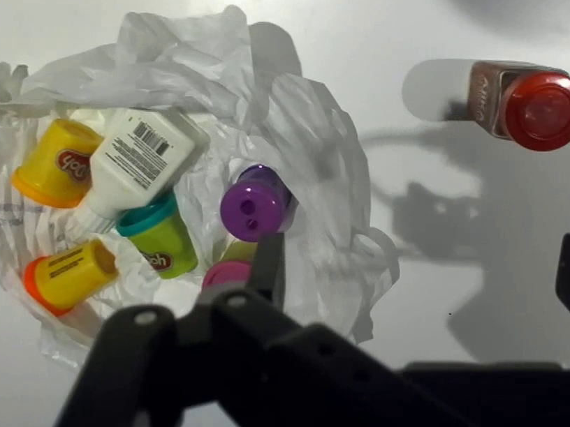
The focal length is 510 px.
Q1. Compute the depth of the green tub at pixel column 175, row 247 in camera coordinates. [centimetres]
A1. Its depth is about 40.0 centimetres.

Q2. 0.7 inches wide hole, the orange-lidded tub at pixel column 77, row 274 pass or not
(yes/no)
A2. No

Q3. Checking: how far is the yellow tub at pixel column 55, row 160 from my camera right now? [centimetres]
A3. The yellow tub at pixel column 55, row 160 sits about 37.9 centimetres away.

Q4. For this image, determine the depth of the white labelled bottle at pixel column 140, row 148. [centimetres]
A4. About 37.6 centimetres.

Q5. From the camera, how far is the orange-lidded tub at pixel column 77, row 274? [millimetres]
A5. I'd estimate 405 millimetres.

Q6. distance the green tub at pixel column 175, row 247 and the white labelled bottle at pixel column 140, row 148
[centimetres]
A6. 8.1 centimetres

